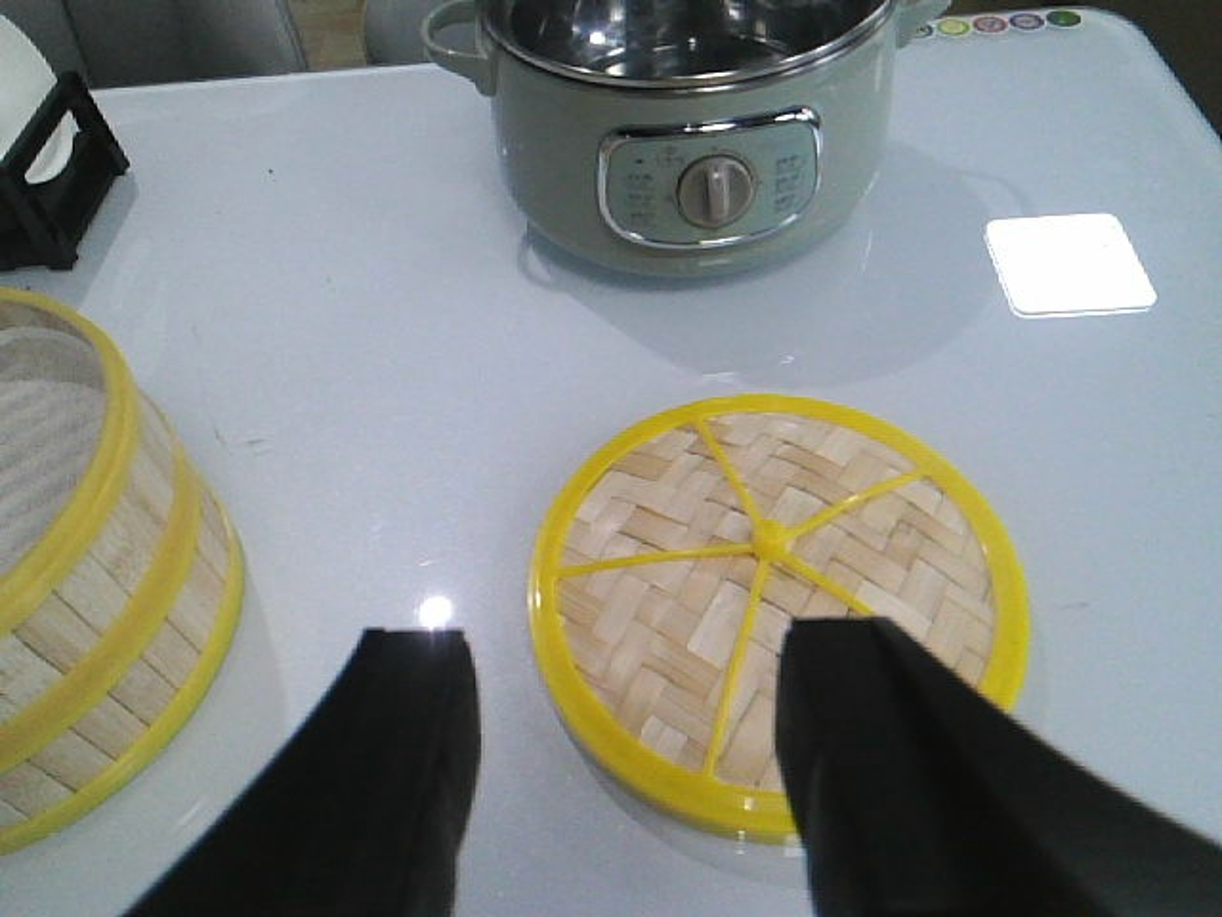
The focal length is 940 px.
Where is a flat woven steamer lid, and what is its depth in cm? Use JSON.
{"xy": [781, 602], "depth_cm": 39.9}
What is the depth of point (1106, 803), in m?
0.074
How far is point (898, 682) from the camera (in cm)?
9.7
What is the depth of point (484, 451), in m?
0.513
